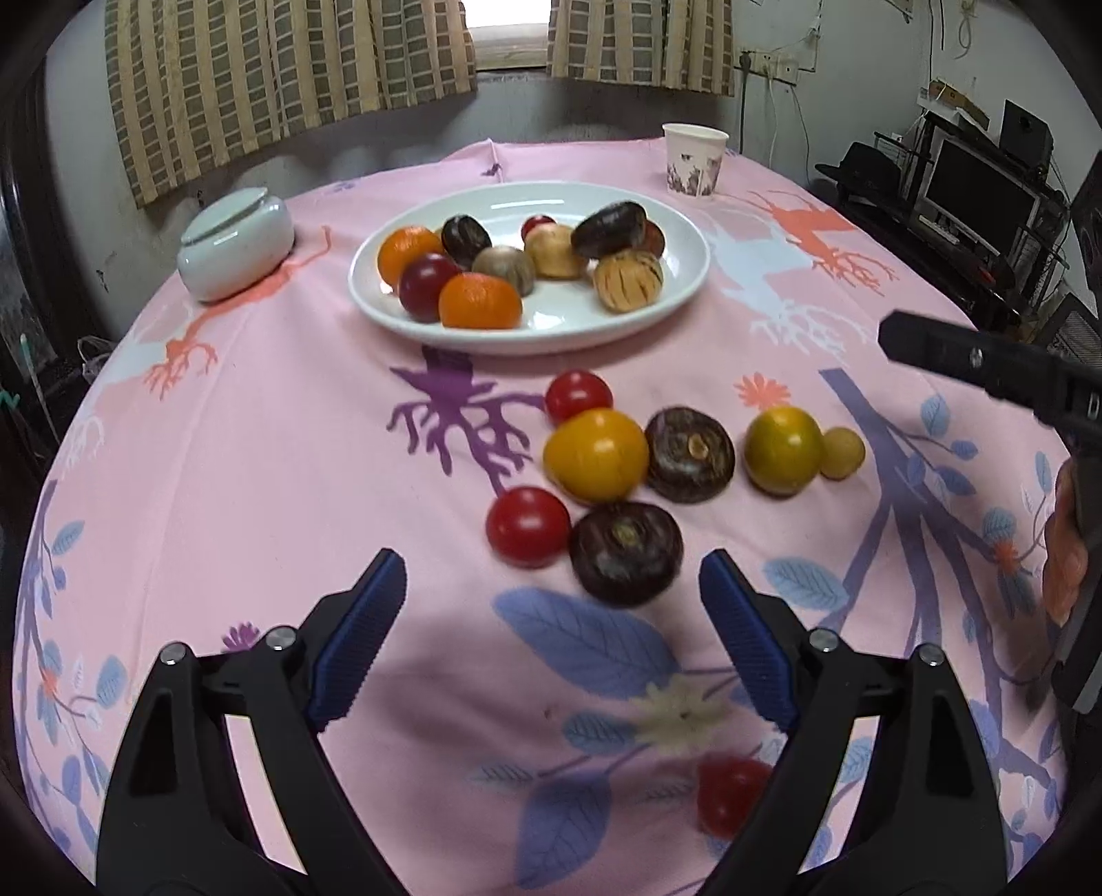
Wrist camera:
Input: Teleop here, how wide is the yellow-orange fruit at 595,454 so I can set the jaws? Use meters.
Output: 0.037 m
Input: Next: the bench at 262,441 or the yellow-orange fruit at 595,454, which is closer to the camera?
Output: the yellow-orange fruit
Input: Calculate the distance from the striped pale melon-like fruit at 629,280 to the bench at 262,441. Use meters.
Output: 0.226 m
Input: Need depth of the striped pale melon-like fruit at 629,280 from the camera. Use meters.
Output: 0.223 m
